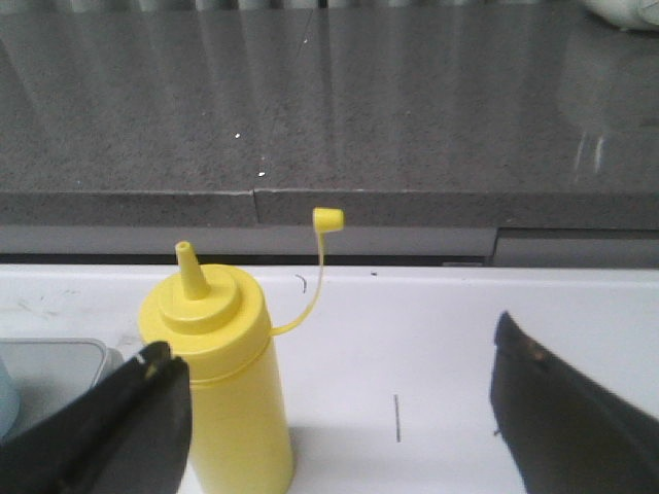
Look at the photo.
Measured from the camera, the farther of the point at <302, 24> and the point at <221, 316> is the point at <302, 24>.
The distance from the camera to the point at <172, 423> is 106mm.
From where the picture was taken, the point at <163, 265> is about 523mm away.
